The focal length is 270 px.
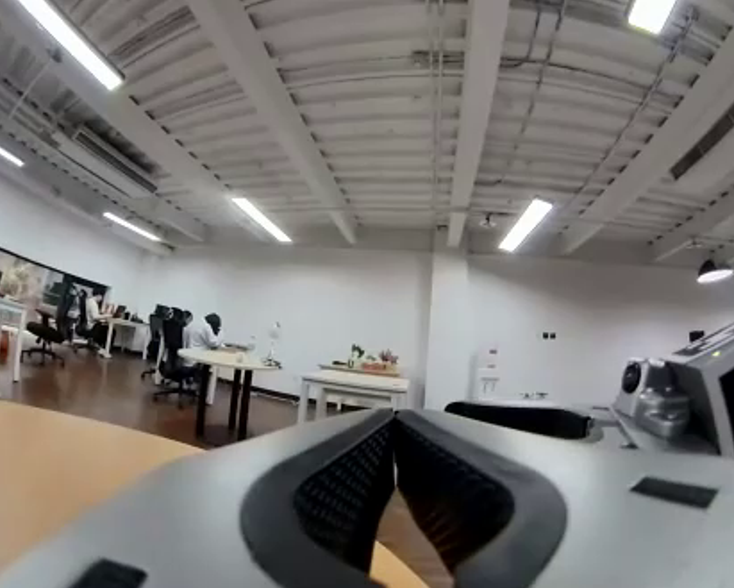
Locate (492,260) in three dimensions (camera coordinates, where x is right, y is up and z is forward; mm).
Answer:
(1879, 499, 3778)

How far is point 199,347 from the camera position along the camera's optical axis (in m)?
2.694

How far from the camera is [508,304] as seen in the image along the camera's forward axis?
3648 millimetres

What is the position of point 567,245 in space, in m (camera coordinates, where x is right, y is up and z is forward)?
(2.949, 0.683, 3.350)

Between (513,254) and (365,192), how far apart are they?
2.423 metres

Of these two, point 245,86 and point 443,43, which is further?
point 245,86

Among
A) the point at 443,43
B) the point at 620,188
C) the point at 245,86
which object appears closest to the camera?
the point at 443,43

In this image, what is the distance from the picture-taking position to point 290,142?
6.638 ft

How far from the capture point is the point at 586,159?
1958 millimetres

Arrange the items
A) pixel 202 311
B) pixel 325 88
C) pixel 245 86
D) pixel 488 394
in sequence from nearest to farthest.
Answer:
1. pixel 245 86
2. pixel 325 88
3. pixel 488 394
4. pixel 202 311

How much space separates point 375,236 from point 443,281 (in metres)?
1.248

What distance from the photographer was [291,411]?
3.017 meters

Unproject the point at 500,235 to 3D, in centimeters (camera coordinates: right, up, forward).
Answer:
(207.4, 90.2, 381.7)

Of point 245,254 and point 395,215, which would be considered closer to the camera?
point 395,215

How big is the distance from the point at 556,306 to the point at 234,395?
14.125ft

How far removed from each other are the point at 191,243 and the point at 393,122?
4220 mm

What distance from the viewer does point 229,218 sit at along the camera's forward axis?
13.667 feet

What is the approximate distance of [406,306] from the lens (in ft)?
12.661

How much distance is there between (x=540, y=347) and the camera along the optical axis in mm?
3482

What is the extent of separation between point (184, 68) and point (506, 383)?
16.404ft

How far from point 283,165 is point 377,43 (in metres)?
1.759

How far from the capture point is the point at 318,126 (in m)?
2.151
